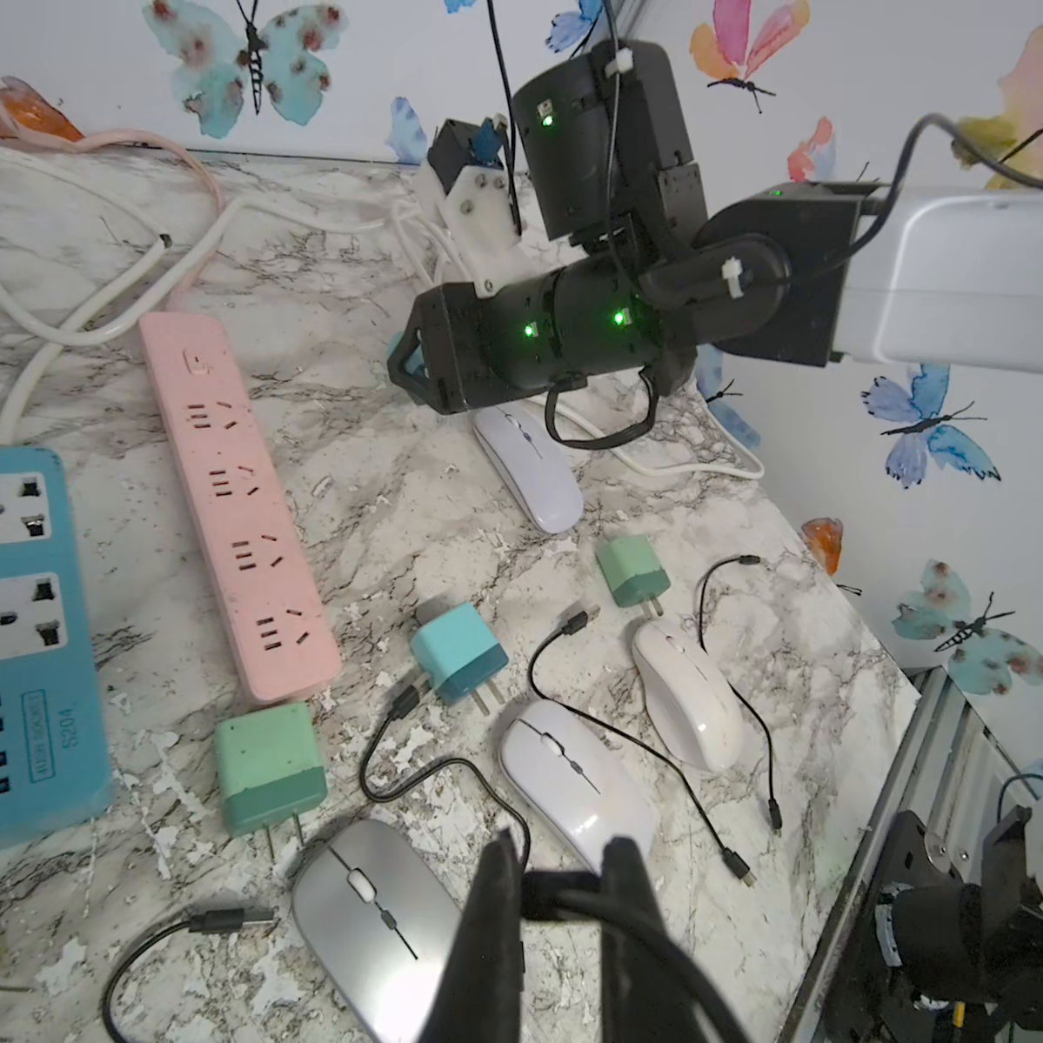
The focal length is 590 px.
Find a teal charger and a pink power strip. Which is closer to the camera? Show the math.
Teal charger: at (457, 650), depth ≈ 33.9 cm
Pink power strip: at (284, 643), depth ≈ 29.4 cm
Depths: 29.4 < 33.9
Closer: pink power strip
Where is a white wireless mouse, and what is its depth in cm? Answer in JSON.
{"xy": [532, 462], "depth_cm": 46.1}
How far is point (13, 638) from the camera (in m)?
0.238
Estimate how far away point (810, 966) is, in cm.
39.0
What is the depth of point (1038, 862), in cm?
30.7
